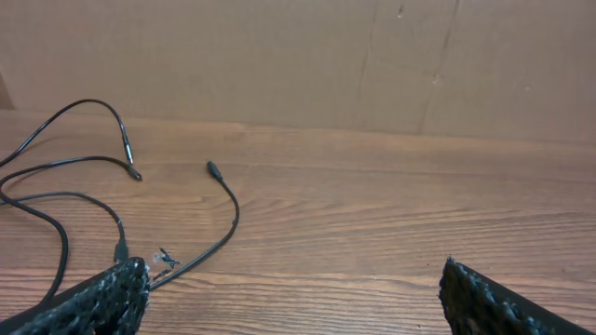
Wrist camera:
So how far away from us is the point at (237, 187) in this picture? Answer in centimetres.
42.0 centimetres

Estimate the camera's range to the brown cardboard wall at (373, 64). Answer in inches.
22.6 inches

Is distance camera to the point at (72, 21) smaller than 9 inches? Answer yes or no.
no

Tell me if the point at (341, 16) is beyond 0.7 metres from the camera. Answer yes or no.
no

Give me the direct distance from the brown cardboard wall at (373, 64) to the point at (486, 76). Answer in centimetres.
23.0 centimetres

